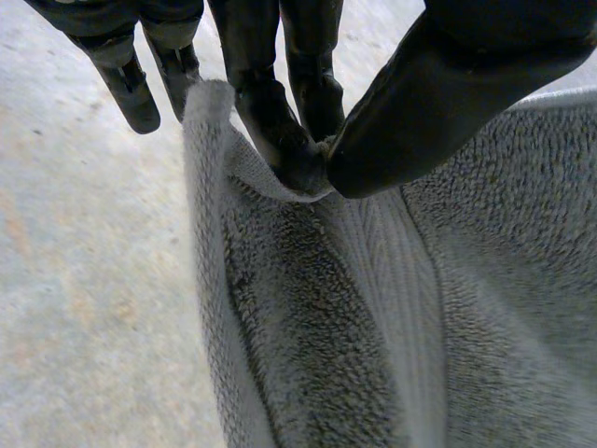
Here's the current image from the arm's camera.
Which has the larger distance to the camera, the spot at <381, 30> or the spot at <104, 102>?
the spot at <381, 30>
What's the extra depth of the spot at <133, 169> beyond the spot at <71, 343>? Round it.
10 centimeters
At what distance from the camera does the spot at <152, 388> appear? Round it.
58 centimeters
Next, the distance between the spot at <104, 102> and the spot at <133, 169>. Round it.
14 centimeters
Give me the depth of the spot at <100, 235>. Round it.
61 centimeters
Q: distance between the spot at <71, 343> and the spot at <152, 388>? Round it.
14 centimeters
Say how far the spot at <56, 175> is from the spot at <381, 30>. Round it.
88 centimeters
